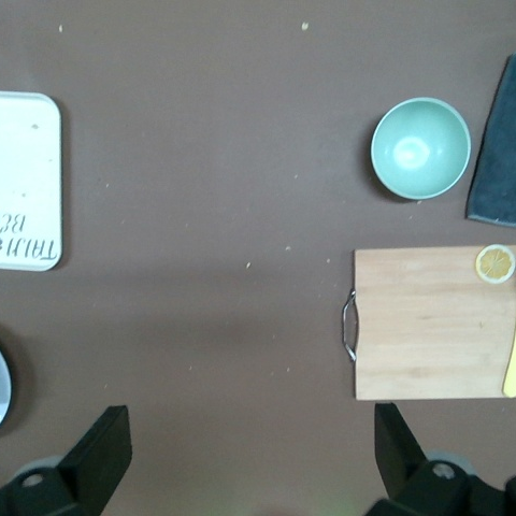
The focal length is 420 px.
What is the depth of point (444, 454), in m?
0.665
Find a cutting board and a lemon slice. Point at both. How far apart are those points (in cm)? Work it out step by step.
Cutting board: pixel (436, 327), depth ≈ 62.9 cm
Lemon slice: pixel (497, 262), depth ≈ 61.2 cm
Difference across the image ≈ 12.9 cm
Depth difference = 62.9 - 61.2 = 1.7 cm
Distance = sqrt(difference across the image^2 + depth difference^2) = sqrt(12.9^2 + 1.7^2) = 13.0 cm
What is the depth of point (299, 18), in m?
0.593
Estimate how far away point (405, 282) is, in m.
0.623
